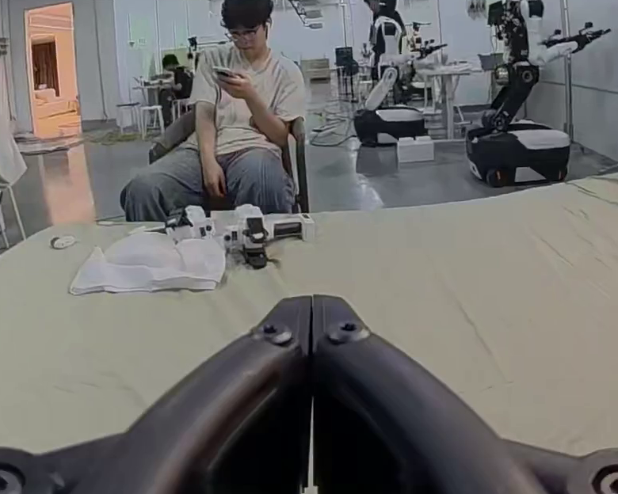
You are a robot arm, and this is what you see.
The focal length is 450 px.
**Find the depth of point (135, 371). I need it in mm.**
669 millimeters.

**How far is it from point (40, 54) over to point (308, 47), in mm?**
4836 millimeters.

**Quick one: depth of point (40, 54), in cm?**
634.2 centimeters.

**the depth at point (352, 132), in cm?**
505.2 centimeters.

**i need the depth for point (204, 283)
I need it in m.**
0.919 meters.

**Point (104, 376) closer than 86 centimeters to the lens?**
Yep.

